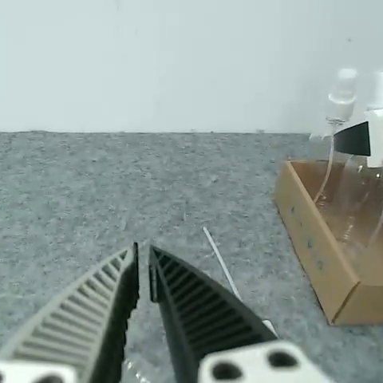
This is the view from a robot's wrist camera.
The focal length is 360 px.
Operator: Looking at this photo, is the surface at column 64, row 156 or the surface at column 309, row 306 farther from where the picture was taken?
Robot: surface at column 64, row 156
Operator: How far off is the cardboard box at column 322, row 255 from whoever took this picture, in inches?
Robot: 11.4
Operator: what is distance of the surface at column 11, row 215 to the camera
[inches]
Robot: 13.7
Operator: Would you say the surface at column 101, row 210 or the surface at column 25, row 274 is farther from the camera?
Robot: surface at column 101, row 210
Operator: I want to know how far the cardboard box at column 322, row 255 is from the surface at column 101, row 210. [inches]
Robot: 8.3
